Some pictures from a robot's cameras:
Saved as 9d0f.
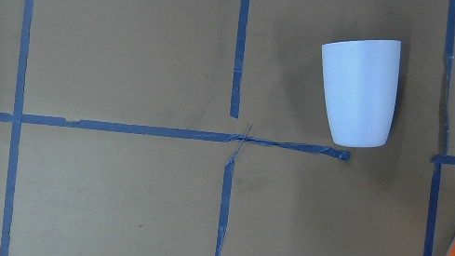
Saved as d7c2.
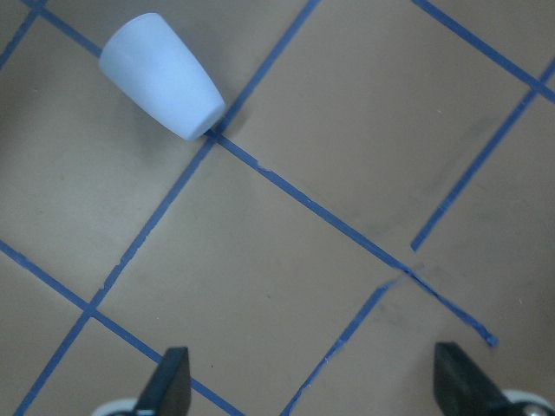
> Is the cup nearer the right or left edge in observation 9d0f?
Right.
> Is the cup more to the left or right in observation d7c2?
Left.
